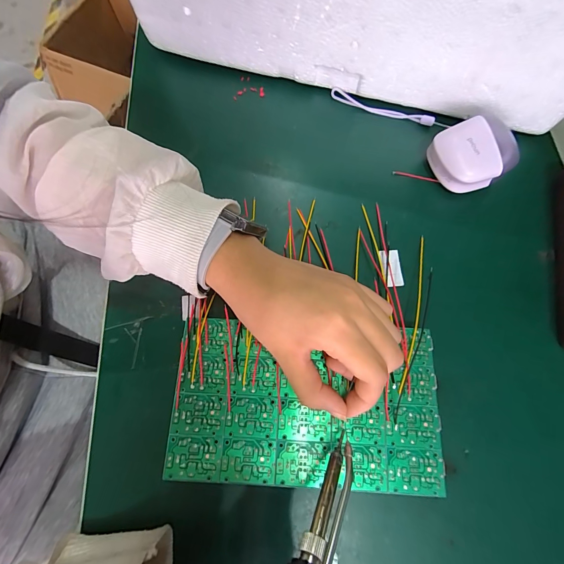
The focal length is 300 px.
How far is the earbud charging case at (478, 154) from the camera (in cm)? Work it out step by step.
Edges: (433, 175), (513, 135)
Actual size ≈ 7.4 cm
Size in pixels = √((513 - 433)² + (175 - 135)²) = 89 px
Depth = focal length · actual size / size in pixels = 300 · 7.4 / 89 = 24.9 cm
